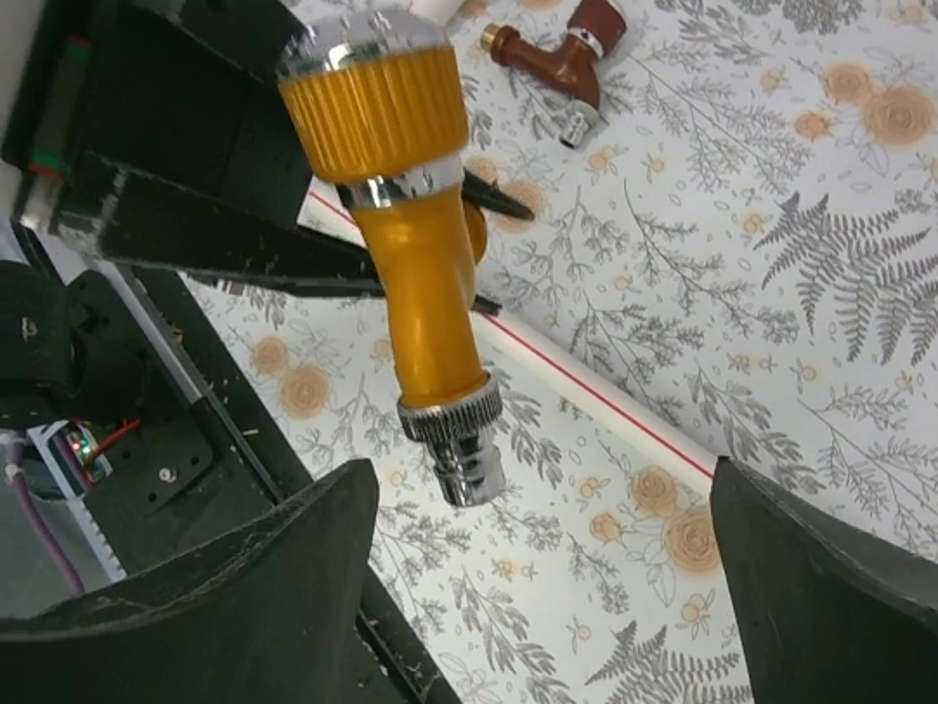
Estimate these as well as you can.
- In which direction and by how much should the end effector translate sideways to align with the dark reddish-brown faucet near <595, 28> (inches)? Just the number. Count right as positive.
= 1.5
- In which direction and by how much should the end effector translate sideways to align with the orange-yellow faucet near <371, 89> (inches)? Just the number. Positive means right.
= -1.3
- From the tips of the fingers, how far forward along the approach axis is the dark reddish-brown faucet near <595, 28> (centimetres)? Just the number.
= 41.0
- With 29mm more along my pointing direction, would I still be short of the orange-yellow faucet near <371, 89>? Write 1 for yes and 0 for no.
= 1
